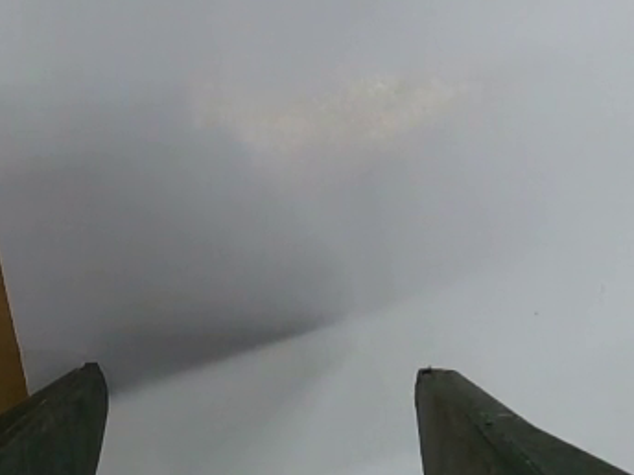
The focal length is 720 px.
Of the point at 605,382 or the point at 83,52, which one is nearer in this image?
the point at 83,52

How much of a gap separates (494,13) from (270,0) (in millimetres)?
51

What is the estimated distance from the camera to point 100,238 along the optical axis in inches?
5.52

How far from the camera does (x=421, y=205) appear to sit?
0.170 m

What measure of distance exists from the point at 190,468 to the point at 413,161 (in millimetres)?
91

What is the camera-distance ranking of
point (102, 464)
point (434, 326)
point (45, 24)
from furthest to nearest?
point (434, 326) → point (102, 464) → point (45, 24)

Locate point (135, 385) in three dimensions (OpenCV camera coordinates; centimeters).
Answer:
(-4.0, 3.3, 15.7)

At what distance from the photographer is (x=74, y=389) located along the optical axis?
0.125m

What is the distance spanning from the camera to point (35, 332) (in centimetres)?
14.3

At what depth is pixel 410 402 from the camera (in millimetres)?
196

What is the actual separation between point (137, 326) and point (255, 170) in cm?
4.2

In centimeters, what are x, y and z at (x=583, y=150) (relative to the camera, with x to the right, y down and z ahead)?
(6.6, -2.1, 18.3)

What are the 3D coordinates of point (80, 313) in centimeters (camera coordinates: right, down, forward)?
(-4.8, 1.6, 14.5)

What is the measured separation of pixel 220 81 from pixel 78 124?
0.027 meters

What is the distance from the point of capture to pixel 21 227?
13.3cm

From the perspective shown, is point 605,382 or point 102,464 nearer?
point 102,464

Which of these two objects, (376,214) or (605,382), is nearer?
(376,214)

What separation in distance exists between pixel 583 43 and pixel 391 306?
7.5 centimetres

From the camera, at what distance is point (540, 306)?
200 millimetres

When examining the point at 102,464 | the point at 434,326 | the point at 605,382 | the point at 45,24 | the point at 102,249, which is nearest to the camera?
the point at 45,24

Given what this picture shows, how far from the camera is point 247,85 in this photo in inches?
5.54

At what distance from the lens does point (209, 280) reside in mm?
154

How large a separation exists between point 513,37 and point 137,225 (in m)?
0.090
